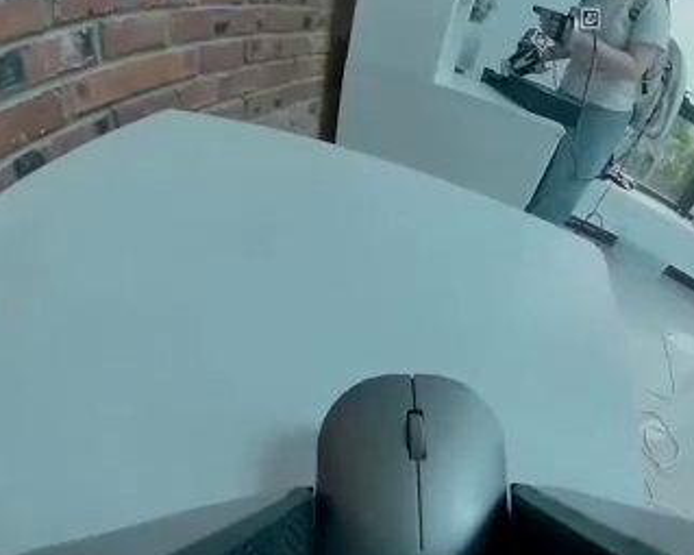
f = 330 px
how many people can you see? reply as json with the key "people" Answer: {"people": 1}
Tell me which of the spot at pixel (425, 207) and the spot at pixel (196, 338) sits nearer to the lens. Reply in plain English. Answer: The spot at pixel (196, 338) is closest.
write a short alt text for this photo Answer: a gripper's jaws around a grey computer mouse over a pale table, with a brick wall and a person standing in the background.
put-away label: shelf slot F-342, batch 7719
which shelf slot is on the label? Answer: F-342
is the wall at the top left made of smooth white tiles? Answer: no, it's reddish brick
